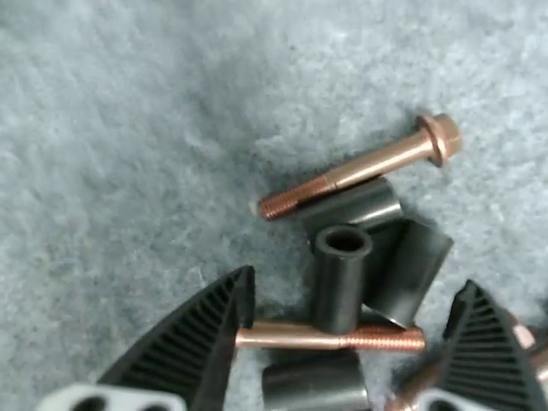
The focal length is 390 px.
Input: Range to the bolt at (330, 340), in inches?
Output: around 5.1 inches
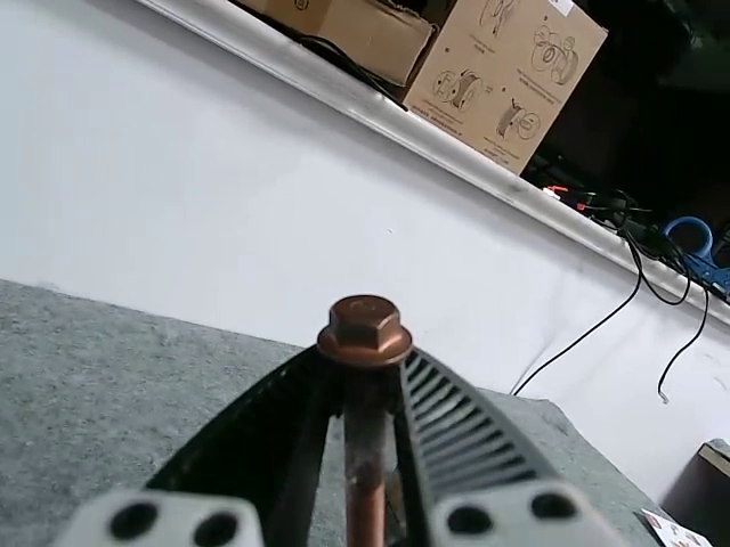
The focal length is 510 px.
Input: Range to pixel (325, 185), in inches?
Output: around 19.7 inches
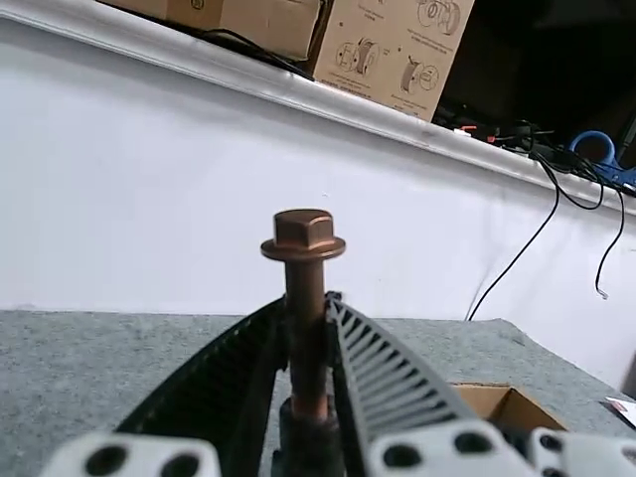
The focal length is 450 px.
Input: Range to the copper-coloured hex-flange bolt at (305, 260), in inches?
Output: around 4.3 inches
